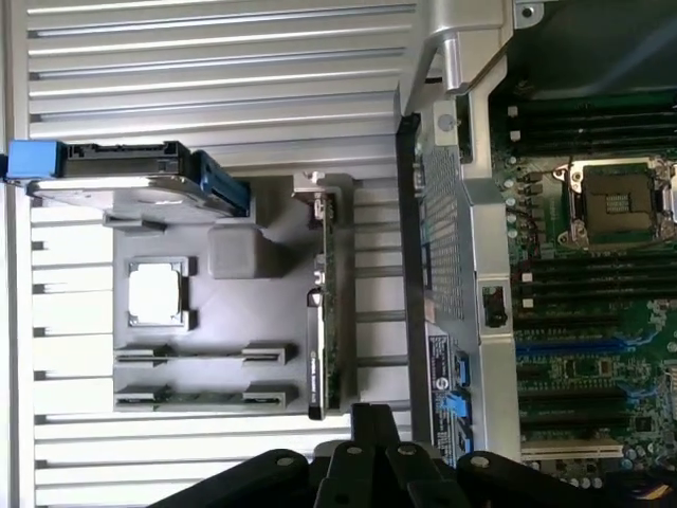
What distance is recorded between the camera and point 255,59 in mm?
388

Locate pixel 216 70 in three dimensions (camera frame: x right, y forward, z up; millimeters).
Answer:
(-114, 390, 178)

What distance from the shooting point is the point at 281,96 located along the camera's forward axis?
386 mm

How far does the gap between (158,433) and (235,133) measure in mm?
283

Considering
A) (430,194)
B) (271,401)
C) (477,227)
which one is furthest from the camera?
(271,401)

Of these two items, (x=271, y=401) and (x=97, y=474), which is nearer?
(x=271, y=401)

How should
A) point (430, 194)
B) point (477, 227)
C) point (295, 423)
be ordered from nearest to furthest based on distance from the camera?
1. point (477, 227)
2. point (430, 194)
3. point (295, 423)

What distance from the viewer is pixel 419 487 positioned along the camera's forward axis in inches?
3.44

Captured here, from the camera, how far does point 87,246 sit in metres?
0.384

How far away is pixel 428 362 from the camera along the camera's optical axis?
352 millimetres

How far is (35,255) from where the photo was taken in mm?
386

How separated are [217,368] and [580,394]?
0.307 metres

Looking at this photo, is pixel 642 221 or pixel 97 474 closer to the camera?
pixel 642 221

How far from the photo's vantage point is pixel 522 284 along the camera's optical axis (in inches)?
13.42

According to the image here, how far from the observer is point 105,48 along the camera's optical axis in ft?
1.293

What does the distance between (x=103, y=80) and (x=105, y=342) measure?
0.247 meters

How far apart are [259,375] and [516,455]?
0.228m

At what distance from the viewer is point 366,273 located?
375 millimetres

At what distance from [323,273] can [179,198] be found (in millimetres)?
105

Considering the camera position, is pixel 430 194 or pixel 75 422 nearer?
pixel 430 194

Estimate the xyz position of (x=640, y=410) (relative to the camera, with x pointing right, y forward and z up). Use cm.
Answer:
(25.0, 34.0, -12.5)

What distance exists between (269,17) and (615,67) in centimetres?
29.5

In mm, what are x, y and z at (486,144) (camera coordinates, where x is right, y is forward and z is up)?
(78, 218, 60)
